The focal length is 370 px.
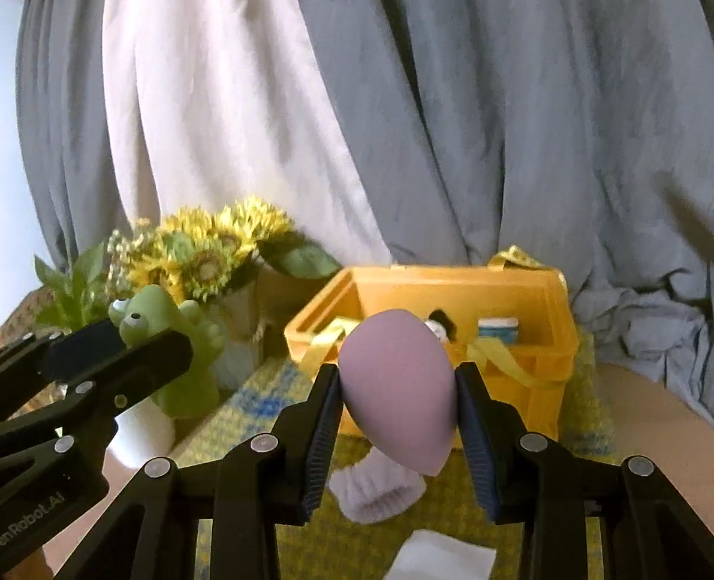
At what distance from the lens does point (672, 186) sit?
0.923ft

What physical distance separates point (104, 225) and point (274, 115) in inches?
21.34

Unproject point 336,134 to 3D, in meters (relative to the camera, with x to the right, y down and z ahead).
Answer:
(-0.036, -0.240, 0.537)

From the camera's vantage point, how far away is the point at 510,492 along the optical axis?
62 mm

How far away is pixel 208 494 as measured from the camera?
0.065 meters

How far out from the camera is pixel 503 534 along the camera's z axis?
0.856ft

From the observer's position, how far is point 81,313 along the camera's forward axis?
0.995 ft

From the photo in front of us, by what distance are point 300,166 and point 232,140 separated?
130mm

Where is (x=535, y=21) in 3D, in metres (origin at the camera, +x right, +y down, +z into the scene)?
(0.182, -0.287, 0.282)

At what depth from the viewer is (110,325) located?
0.453 feet

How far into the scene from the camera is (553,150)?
1.157 ft

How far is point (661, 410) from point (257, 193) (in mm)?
657

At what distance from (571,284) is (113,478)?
2.206 feet

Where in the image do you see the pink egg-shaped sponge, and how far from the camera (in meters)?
[398, 390], 0.098 meters

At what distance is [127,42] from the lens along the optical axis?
0.482 meters

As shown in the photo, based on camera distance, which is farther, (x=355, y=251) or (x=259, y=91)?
(x=355, y=251)

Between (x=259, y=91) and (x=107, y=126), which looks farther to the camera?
(x=107, y=126)

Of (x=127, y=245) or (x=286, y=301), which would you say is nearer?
(x=127, y=245)
